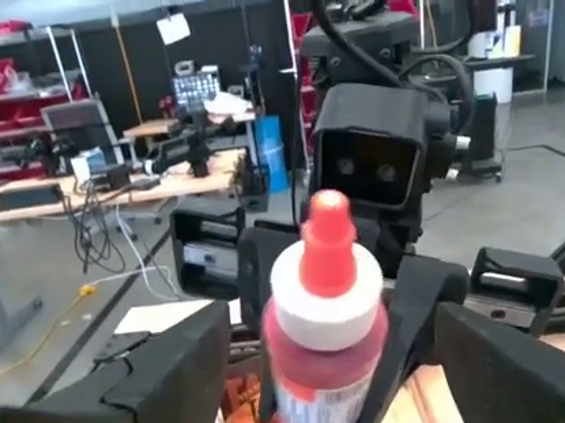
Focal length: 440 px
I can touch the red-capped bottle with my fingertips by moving 0.3cm left, 0.3cm up and 0.1cm back.
